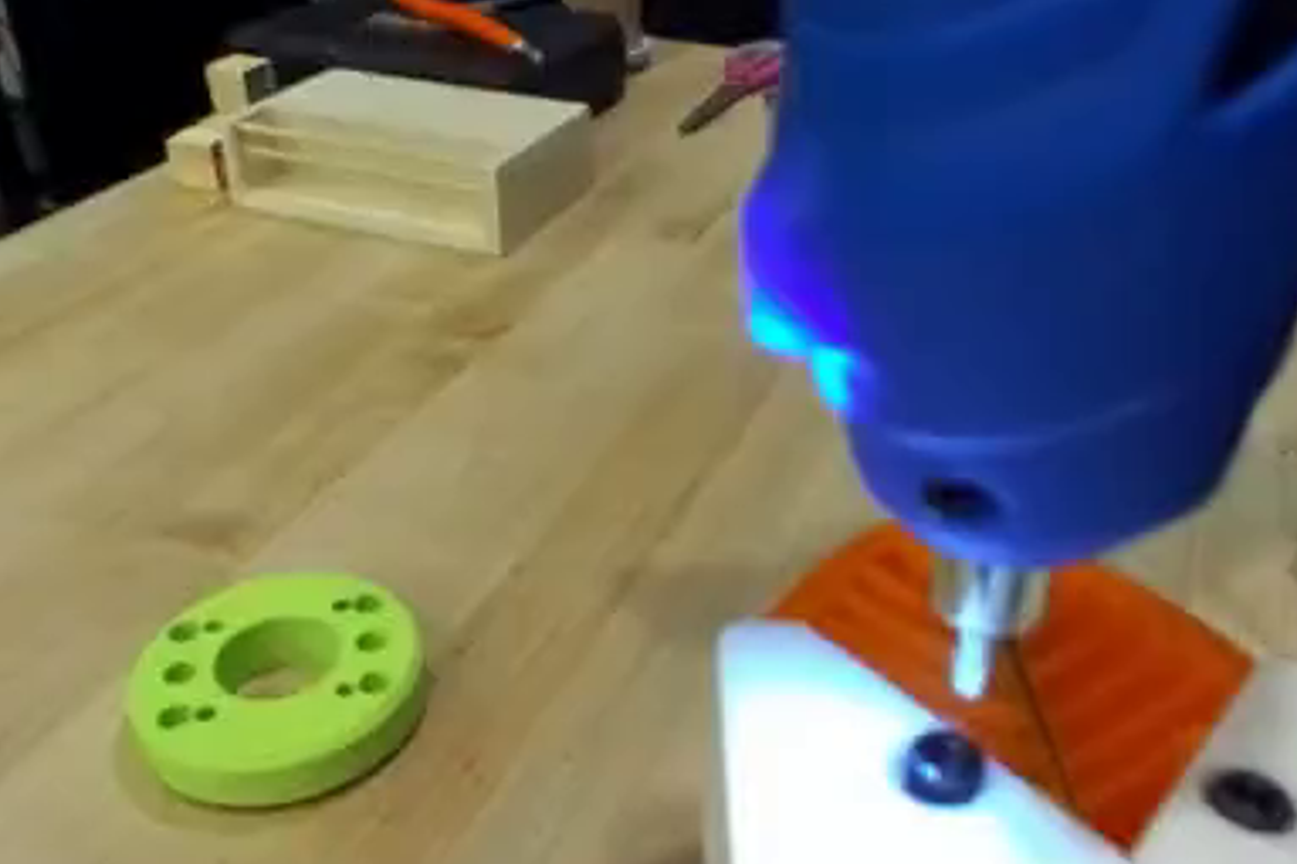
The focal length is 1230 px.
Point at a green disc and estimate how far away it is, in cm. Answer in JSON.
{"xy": [275, 679], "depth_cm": 39.7}
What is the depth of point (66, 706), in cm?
39.1
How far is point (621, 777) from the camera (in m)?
0.367
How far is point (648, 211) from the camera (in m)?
0.727
